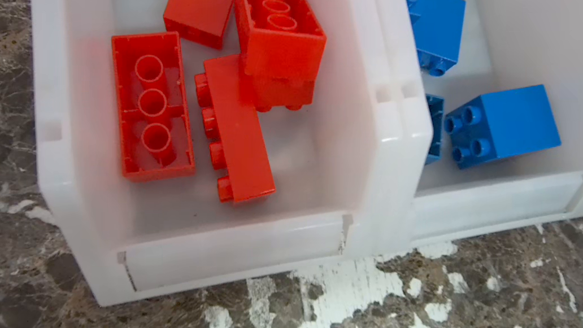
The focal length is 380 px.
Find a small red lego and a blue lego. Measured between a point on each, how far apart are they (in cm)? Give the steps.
Small red lego: at (230, 120), depth ≈ 17.4 cm
Blue lego: at (505, 125), depth ≈ 19.3 cm
Offset in the image plane ≈ 13.7 cm
Depth offset = 19.3 - 17.4 = 1.9 cm
Distance = sqrt(offset in the image plane^2 + depth offset^2) = sqrt(13.7^2 + 1.9^2) = 13.8 cm
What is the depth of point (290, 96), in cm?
18.3
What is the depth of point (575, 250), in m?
0.225
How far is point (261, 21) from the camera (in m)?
0.168
